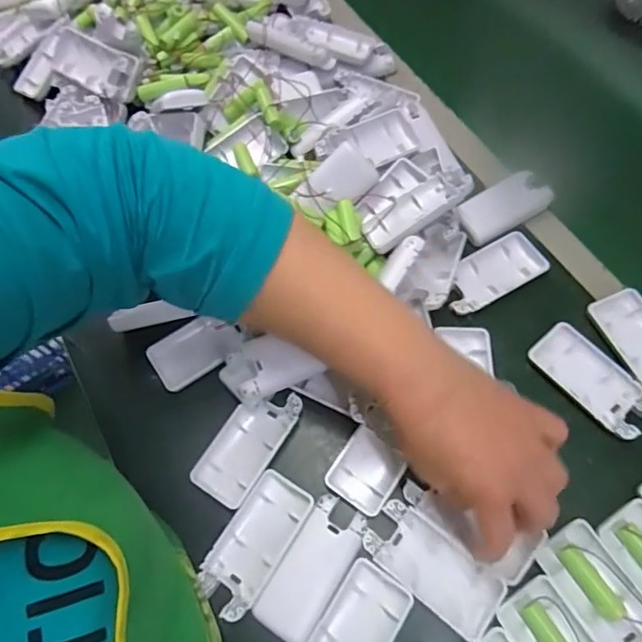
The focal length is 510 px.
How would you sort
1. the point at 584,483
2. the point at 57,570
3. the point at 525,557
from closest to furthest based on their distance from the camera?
1. the point at 57,570
2. the point at 525,557
3. the point at 584,483

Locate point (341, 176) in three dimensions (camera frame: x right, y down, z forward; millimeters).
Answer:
(18, -123, 433)

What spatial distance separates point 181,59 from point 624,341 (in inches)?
19.91

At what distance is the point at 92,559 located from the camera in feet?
0.745

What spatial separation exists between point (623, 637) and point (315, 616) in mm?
205

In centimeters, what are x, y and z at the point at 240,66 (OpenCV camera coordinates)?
(-7.9, -25.2, 50.5)

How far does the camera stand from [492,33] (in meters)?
0.695

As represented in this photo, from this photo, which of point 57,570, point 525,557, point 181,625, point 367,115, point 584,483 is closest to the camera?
point 57,570

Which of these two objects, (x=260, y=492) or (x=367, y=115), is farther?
(x=367, y=115)

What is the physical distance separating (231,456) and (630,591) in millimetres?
293

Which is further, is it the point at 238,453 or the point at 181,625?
the point at 238,453

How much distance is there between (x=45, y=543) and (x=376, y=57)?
0.539 m

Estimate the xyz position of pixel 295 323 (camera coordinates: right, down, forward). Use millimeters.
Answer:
(-15, 1, 304)

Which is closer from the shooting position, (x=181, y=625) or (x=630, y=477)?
(x=181, y=625)

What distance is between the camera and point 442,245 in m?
0.460

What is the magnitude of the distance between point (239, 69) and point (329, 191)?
18.3cm

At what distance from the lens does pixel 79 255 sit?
252 millimetres

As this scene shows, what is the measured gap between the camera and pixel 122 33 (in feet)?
1.664

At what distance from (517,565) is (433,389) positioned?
156 mm

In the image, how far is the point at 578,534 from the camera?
1.168ft

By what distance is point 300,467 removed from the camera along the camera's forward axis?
39.7cm

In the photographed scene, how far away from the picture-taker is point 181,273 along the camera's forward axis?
296mm

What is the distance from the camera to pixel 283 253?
11.35 inches
